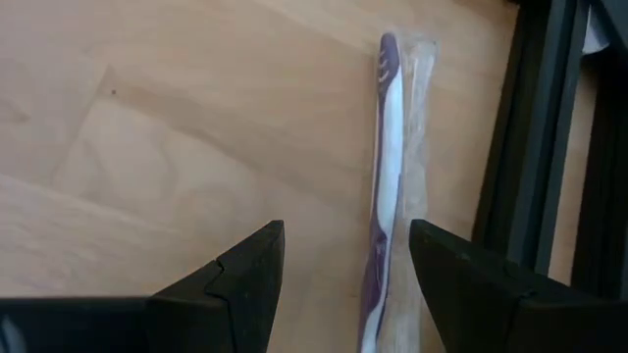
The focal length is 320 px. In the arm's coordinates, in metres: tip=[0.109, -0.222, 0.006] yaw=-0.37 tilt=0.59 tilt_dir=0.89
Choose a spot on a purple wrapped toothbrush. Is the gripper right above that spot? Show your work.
Purple wrapped toothbrush: at (386, 186)
Where the gripper would land: (337, 232)
Offset right in the image ~ 0.017 m
Offset up in the image ~ 0.016 m
Image right, in the arm's axes = (cos(yaw), sin(yaw)) = (cos(-0.37), sin(-0.37)) = (0.932, -0.362)
Image up, in the arm's axes = (-sin(yaw), cos(yaw)) = (0.362, 0.932)
Move = offset right * image right + offset up * image up = 0.017 * (0.932, -0.362) + 0.016 * (0.362, 0.932) = (0.022, 0.009) m
Goal = tip + move = (0.109, -0.222) + (0.022, 0.009) = (0.131, -0.213) m
Distance to move = sqrt(0.022**2 + 0.009**2) = 0.024 m
Lined up (within 0.02 m)? 0.024 >= 0.02, so no
